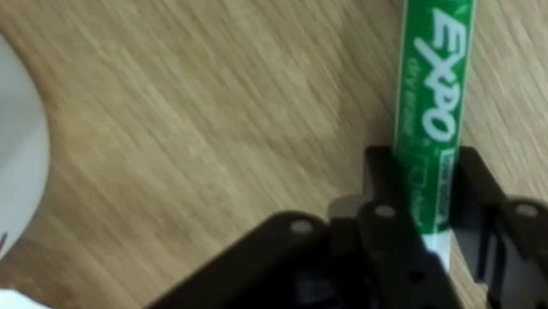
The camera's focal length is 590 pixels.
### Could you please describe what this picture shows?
A black gripper is around a green and white Expo dry erase marker above a wood-grain surface, with a rounded white object partly visible at the left edge and another white item in the bottom-left corner.

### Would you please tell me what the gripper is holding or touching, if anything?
The gripper appears to be holding a green and white Expo dry erase marker.

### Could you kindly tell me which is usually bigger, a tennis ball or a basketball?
A basketball is bigger than a tennis ball.

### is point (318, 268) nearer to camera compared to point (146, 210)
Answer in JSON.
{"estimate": true}

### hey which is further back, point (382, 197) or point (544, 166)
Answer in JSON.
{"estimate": "point (544, 166)"}

